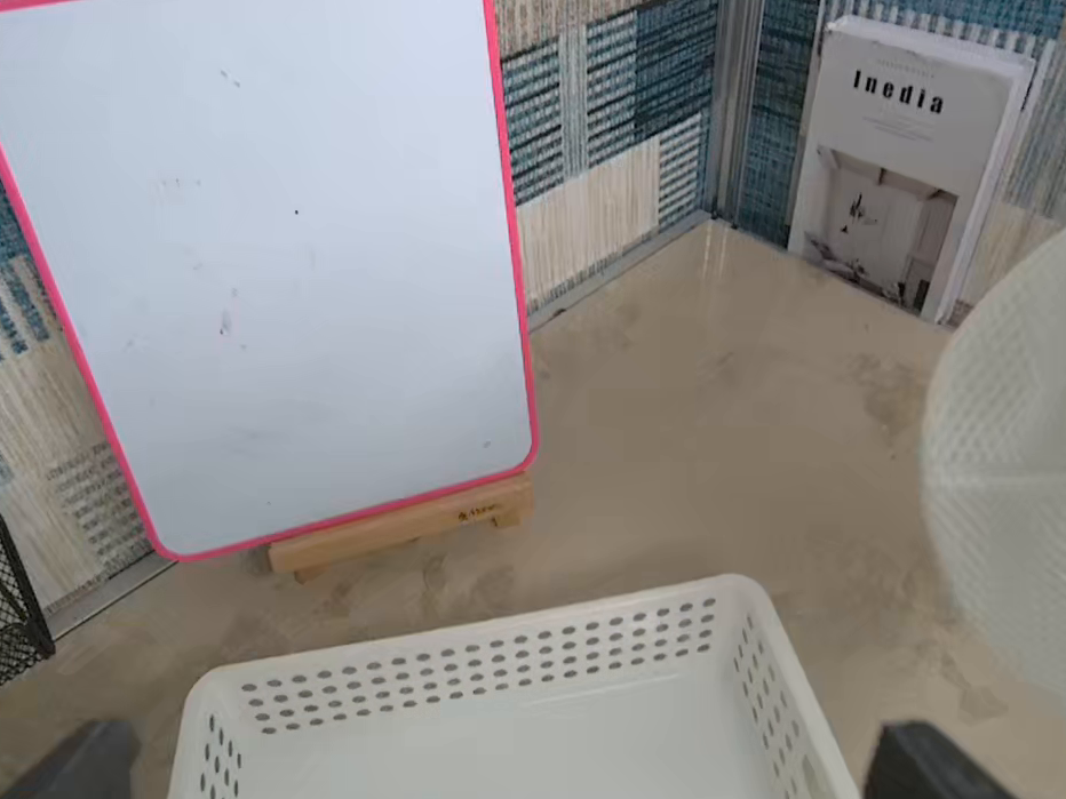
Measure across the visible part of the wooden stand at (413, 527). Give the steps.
Real span ≈ 18.5 cm
Opposite edges: (274, 567), (532, 494)
Span in the image = √((532 - 274)² + (567 - 494)²) = 268 px
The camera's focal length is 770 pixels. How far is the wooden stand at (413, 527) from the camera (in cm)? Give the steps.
Distance from the camera = focal length · real span / span in the image = 770 · 18.5 / 268 = 53.2 cm
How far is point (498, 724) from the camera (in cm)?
48.1
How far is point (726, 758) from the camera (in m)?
0.463
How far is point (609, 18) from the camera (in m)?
0.723
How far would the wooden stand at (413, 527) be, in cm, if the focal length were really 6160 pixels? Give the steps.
Distance from the camera = focal length · real span / span in the image = 6160 · 18.5 / 268 = 425.2 cm
